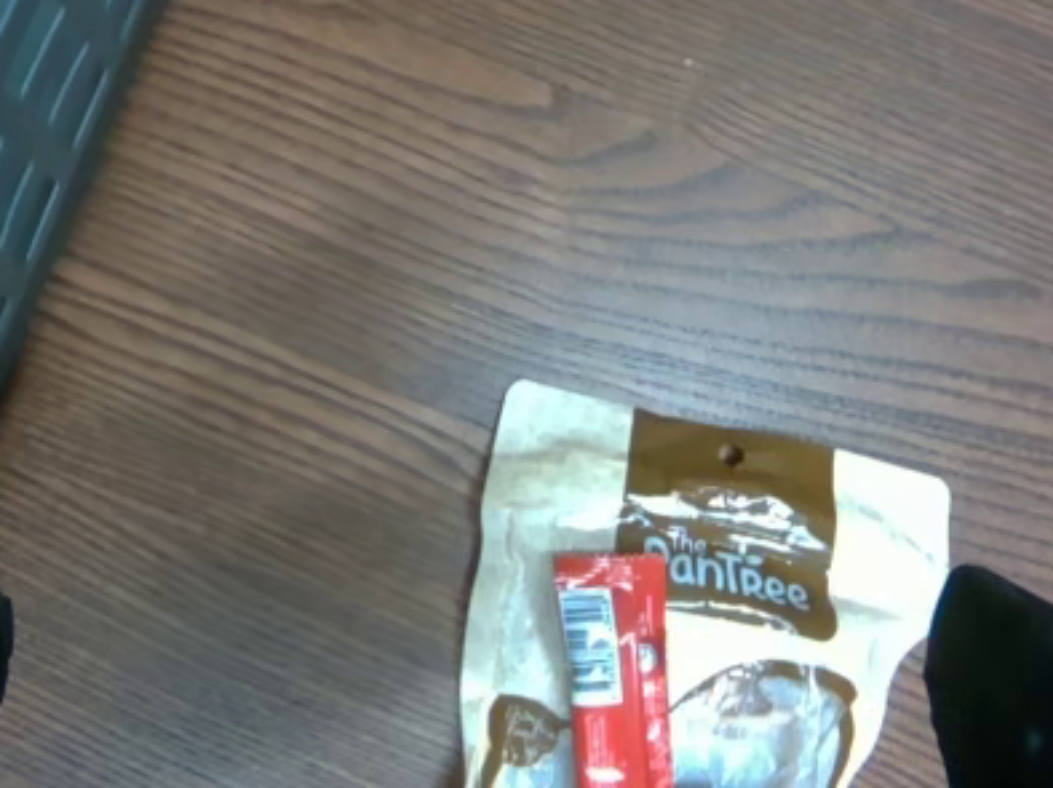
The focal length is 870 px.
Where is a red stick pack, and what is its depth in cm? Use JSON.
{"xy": [608, 586], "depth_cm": 26.0}
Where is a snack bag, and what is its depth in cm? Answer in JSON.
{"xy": [800, 532], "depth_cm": 27.7}
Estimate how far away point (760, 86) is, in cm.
31.4
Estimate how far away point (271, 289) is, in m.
0.30
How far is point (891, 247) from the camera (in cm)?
30.8
